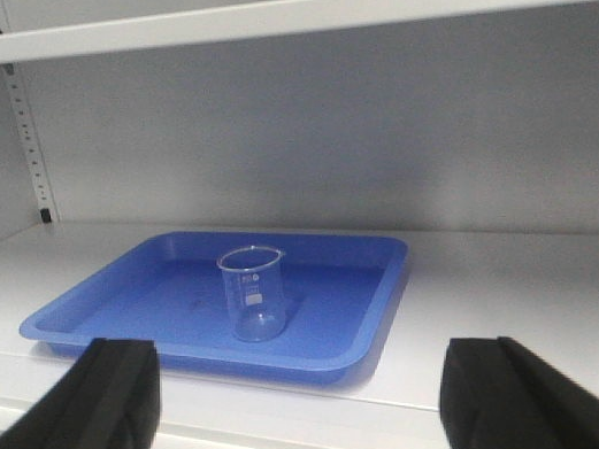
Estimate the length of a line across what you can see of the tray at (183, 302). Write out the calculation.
Physical span ≈ 33.6 cm
Edges: (58, 298), (390, 311)
Span in the image = √((390 − 58)² + (311 − 298)²) = 332 px
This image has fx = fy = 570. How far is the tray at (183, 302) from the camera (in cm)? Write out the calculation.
Distance from the camera = focal length × physical span / span in the image = 570 × 33.6 / 332 = 57.7 cm
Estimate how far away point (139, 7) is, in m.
0.791
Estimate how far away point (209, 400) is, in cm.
45.2
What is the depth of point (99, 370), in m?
0.102
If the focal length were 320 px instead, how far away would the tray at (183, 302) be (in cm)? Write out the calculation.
Distance from the camera = focal length × physical span / span in the image = 320 × 33.6 / 332 = 32.4 cm
